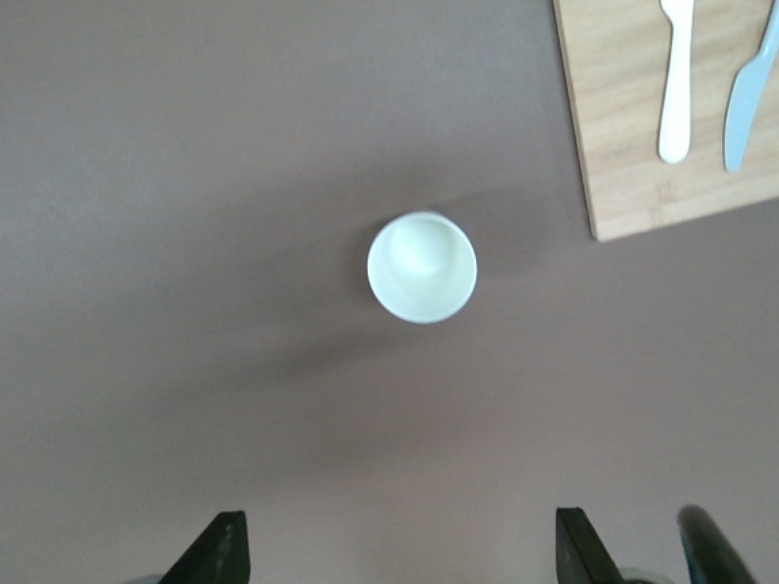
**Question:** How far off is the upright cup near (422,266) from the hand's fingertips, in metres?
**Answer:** 0.300 metres

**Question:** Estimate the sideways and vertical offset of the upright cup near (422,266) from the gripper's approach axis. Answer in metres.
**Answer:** right: 0.002 metres, then up: 0.077 metres

